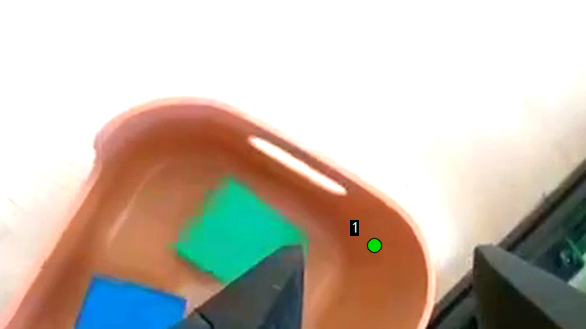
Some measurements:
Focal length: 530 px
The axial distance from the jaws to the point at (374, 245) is 2.7 inches.
